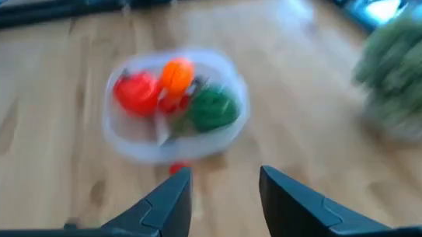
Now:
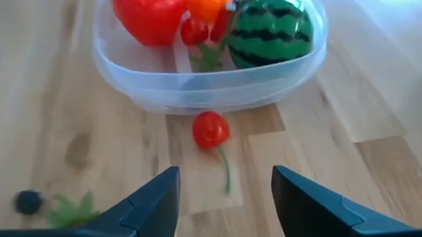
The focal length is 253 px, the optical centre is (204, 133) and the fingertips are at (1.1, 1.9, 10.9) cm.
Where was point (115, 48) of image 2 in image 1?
[117, 123]
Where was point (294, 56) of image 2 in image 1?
[227, 122]
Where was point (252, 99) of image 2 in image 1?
[206, 149]
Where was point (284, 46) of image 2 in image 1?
[220, 118]
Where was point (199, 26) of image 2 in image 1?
[170, 102]
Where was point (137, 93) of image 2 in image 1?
[132, 153]
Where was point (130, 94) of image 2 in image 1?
[128, 154]
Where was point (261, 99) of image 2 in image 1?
[212, 149]
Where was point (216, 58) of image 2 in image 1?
[183, 122]
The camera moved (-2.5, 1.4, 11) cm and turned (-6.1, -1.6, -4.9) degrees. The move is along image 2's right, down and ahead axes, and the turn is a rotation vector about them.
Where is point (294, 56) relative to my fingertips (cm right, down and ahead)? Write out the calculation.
Same point in image 1: (227, 122)
Lens distortion: small
With the camera's turn undone = (227, 122) rotated by (6.1, 1.6, 4.9) degrees = (236, 97)
Parallax in x = 236 - 294 = -58 px
Pixels from centre = 236 - 204 = 32 px
Depth = (focal length · move right - pixels from centre · move ahead) / parallax = (253 · (-2.5) - 32 · 11) / (-58) = (-632.5 - 352) / (-58) = -984.5 / (-58) = 17.0 cm
Right of the camera = (x - centre x) · depth / focal length = (294 - 204) · 17.0 / 253 = 6.0 cm
Down from the camera = (y - centre y) · depth / focal length = (56 - 133) · 17.0 / 253 = -5.2 cm
From the fingertips = (right, down, depth) - fingertips = (6.0, -5.2, 17.0) - (1.1, 1.9, 10.9) = (4.9, -7.1, 6.1) cm
Between the fingers? no
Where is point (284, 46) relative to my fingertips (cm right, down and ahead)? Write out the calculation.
Same point in image 1: (220, 118)
Lens distortion: small
With the camera's turn undone = (220, 118) rotated by (6.1, 1.6, 4.9) degrees = (230, 92)
Parallax in x = 230 - 284 = -54 px
Pixels from centre = 230 - 204 = 26 px
Depth = (focal length · move right - pixels from centre · move ahead) / parallax = (253 · (-2.5) - 26 · 11) / (-54) = (-632.5 - 286) / (-54) = -918.5 / (-54) = 17.0 cm
Right of the camera = (x - centre x) · depth / focal length = (284 - 204) · 17.0 / 253 = 5.4 cm
Down from the camera = (y - centre y) · depth / focal length = (46 - 133) · 17.0 / 253 = -5.8 cm
From the fingertips = (right, down, depth) - fingertips = (5.4, -5.8, 17.0) - (1.1, 1.9, 10.9) = (4.3, -7.7, 6.1) cm
Between the fingers? no
